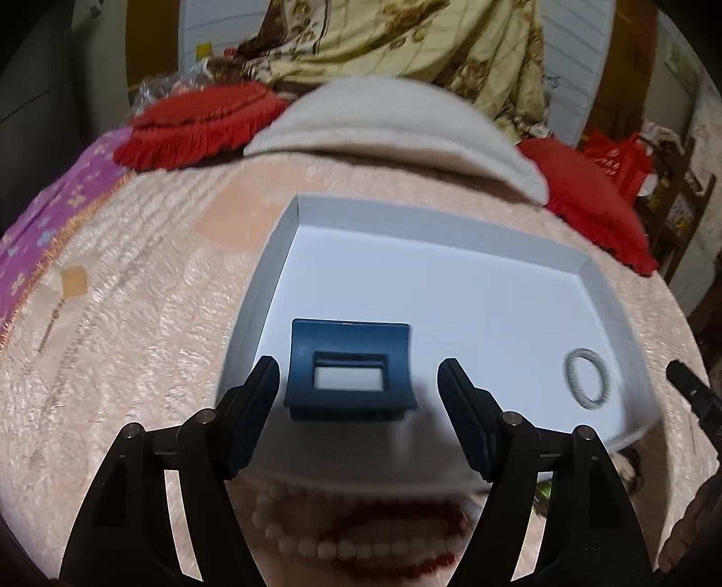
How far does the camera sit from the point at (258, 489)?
Around 10.9 cm.
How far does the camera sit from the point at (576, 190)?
Around 34.9 cm.
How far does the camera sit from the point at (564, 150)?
Around 40.1 cm.
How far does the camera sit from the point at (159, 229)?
Around 22.7 cm.
